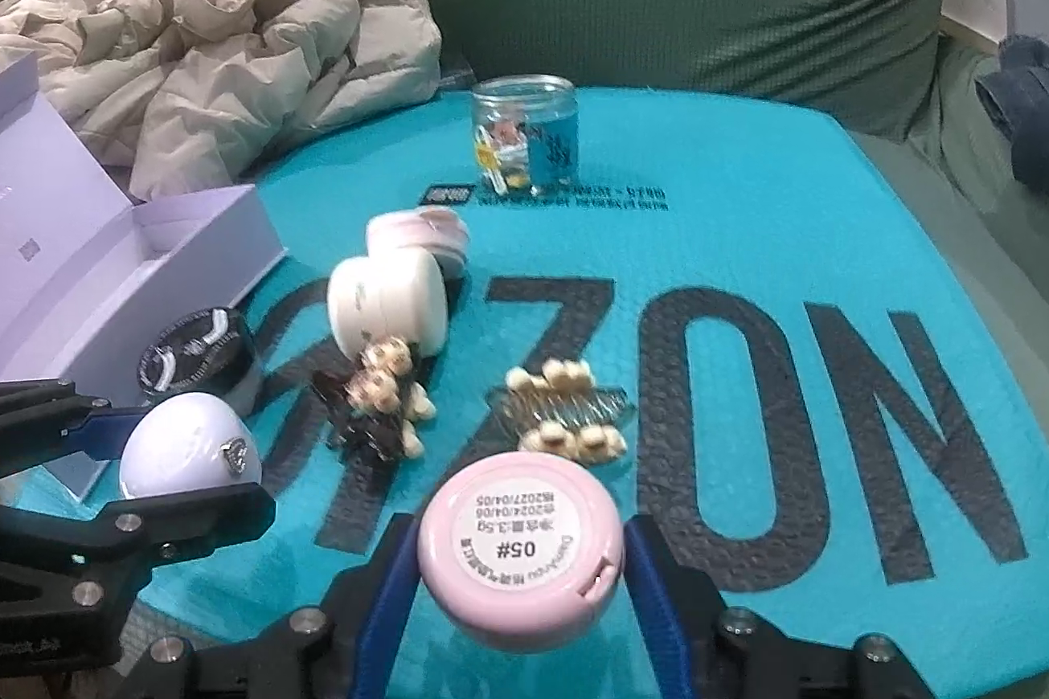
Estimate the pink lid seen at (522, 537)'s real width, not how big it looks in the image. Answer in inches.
roughly 1.7in
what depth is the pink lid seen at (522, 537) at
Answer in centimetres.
About 10.0cm from the camera.
